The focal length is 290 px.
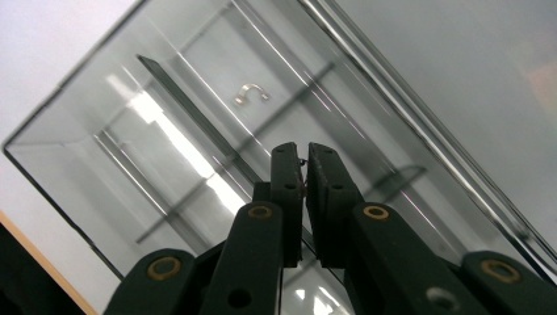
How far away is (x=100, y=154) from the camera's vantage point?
153 millimetres

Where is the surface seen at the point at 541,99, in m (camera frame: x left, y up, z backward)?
(-0.129, 0.028, -0.138)

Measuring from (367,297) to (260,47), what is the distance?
12.2 centimetres

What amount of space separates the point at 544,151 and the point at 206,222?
0.579 ft

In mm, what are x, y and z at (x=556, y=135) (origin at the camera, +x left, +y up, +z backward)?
(-138, 11, -140)

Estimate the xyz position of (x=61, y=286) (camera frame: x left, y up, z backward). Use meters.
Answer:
(0.125, -0.075, -0.163)

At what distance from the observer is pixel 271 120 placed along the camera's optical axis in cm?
14.7

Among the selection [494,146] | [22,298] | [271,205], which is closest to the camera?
[271,205]

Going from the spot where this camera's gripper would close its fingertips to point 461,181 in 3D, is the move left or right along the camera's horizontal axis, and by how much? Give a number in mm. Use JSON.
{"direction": "right", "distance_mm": 58}

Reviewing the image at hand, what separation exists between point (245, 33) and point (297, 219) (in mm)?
107

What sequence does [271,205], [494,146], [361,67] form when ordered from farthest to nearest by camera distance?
[494,146], [361,67], [271,205]

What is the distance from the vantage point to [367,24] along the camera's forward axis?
0.461ft

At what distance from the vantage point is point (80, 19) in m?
0.148

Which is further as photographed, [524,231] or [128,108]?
[128,108]

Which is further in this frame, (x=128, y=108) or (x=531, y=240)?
(x=128, y=108)

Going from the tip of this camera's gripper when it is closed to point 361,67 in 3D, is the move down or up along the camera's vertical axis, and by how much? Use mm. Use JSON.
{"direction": "up", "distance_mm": 39}

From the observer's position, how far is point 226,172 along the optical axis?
0.497 feet

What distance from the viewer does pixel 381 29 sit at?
14.0cm

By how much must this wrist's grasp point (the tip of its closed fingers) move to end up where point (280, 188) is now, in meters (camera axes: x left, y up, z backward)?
(0.008, -0.002, 0.038)

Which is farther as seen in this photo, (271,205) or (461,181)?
(461,181)

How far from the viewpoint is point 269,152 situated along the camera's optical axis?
0.149m

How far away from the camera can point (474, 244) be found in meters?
0.150

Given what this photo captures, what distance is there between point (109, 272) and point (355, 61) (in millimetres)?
169

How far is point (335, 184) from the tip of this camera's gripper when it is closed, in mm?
37

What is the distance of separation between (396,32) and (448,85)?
0.037 m

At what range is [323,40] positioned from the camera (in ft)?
0.465
